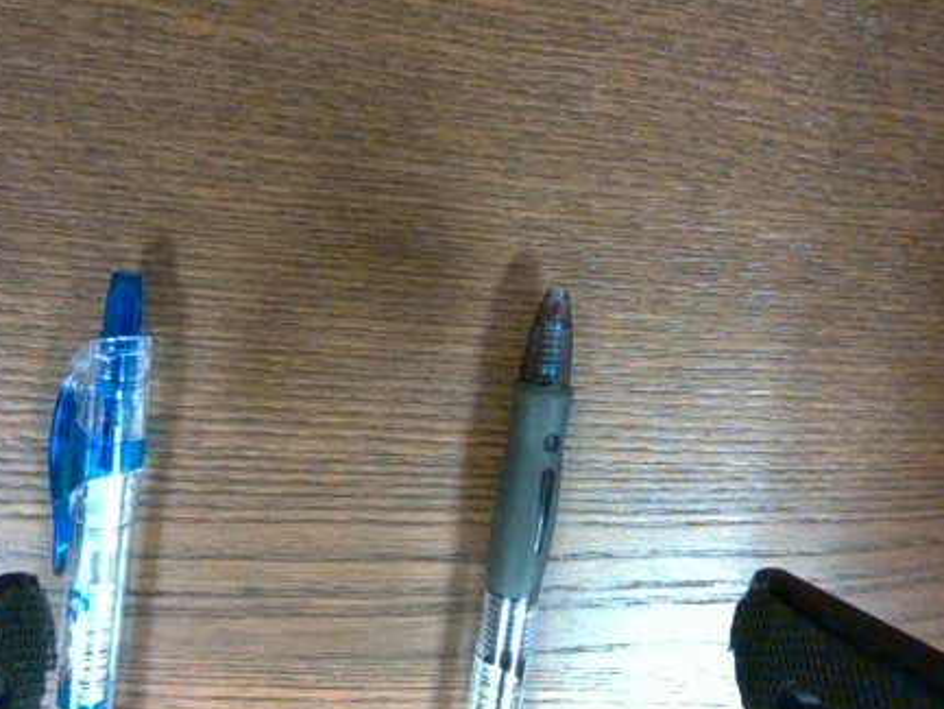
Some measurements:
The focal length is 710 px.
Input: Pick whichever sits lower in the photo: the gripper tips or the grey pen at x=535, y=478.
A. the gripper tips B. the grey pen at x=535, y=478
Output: A
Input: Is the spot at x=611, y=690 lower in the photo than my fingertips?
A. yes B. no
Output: A
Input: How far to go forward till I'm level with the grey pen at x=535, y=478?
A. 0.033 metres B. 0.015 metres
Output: A
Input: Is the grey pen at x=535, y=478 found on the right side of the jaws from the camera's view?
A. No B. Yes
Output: B
